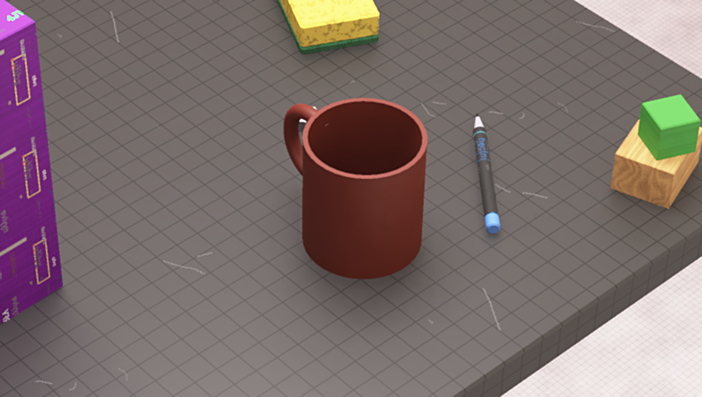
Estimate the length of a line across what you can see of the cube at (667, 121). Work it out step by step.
Actual span: about 3.8 cm
Opposite edges: (662, 98), (675, 155)
Span in pixels = sqrt((675 - 662)^2 + (155 - 98)^2) = 58 px
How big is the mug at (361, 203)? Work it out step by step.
Actual span: about 11.2 cm
Opposite edges: (351, 98), (369, 278)
Span in pixels = sqrt((369 - 351)^2 + (278 - 98)^2) = 181 px
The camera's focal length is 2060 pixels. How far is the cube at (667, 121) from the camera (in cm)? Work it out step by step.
Distance = focal length * actual span / span in pixels = 2060 * 3.8 / 58 = 135.0 cm
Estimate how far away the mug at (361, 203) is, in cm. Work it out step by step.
Distance = focal length * actual span / span in pixels = 2060 * 11.2 / 181 = 127.5 cm
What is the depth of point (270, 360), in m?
1.228
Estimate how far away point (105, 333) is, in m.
1.242
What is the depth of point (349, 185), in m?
1.230
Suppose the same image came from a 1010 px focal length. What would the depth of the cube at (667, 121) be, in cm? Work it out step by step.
Distance = focal length * actual span / span in pixels = 1010 * 3.8 / 58 = 66.2 cm
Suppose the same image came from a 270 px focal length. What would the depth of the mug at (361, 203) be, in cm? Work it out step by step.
Distance = focal length * actual span / span in pixels = 270 * 11.2 / 181 = 16.7 cm
